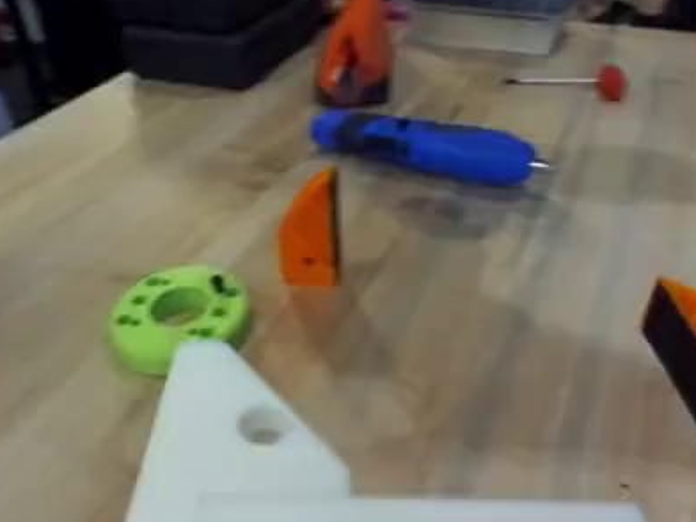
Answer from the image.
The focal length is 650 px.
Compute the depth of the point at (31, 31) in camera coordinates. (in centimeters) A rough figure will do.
The camera is 252 cm from the point at (31, 31).
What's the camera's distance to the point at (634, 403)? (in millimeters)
The camera is 365 mm from the point at (634, 403).
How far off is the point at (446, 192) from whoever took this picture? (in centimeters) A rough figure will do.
55 cm.
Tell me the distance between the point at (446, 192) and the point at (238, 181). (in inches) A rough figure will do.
My estimate is 7 in.
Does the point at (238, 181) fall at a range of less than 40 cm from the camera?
no
